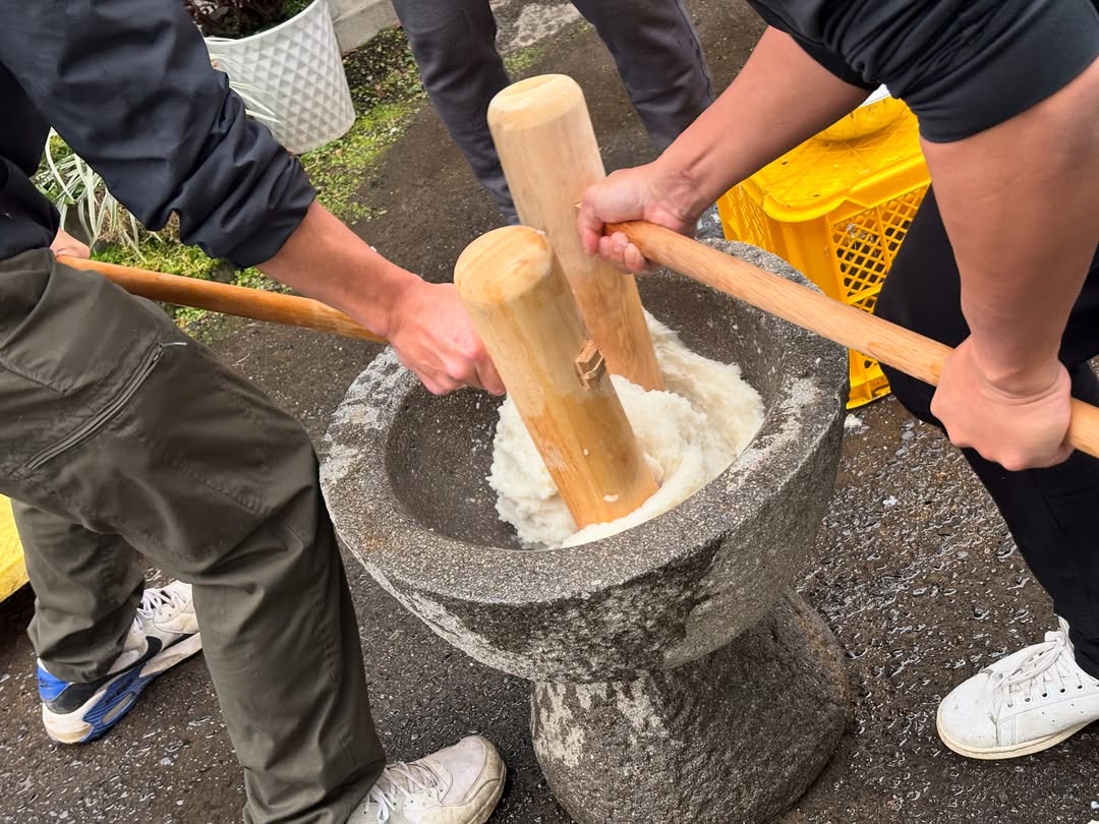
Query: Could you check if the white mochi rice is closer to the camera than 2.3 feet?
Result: No
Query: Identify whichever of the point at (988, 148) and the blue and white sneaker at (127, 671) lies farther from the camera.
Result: The blue and white sneaker at (127, 671)
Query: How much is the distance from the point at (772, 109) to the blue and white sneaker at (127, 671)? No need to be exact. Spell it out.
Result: Four feet
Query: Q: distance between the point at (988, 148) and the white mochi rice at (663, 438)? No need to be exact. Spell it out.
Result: Two feet
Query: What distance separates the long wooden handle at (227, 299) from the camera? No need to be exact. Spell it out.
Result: Five feet
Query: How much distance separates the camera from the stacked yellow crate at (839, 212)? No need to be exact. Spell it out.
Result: Six feet
